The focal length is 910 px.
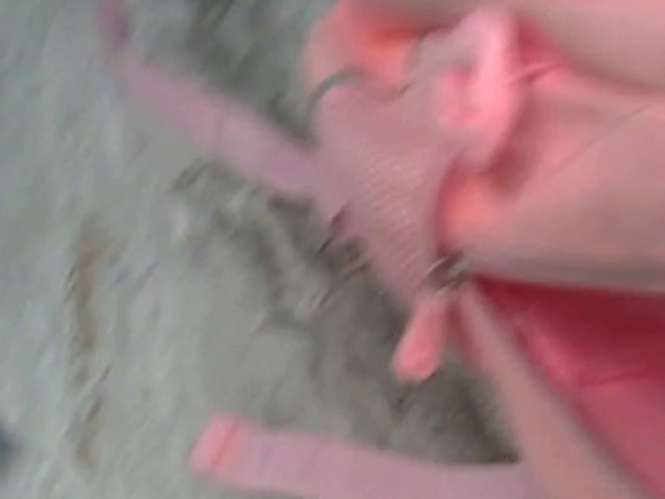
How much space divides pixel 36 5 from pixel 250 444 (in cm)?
29.3

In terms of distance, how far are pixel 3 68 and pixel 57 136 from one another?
59 millimetres

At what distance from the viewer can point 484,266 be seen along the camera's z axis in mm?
267

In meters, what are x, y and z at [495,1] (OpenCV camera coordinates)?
(0.042, -0.064, 0.238)

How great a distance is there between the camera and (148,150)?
435 millimetres

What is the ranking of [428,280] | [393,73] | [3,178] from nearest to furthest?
[428,280] < [393,73] < [3,178]

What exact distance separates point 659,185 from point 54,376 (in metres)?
0.246

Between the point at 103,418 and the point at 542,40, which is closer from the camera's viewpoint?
the point at 542,40

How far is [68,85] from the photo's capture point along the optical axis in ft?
1.515

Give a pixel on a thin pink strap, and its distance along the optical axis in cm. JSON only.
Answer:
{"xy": [360, 476], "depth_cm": 32.9}

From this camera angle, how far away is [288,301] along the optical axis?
0.380 m

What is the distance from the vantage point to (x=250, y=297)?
381 millimetres

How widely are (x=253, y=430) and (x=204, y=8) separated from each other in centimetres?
26.6

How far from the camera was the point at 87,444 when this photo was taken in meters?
0.332

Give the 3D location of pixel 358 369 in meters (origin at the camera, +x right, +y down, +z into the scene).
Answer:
(0.010, 0.048, 0.361)

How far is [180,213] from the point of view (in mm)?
409

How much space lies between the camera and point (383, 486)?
32.6cm

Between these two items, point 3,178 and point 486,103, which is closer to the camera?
point 486,103
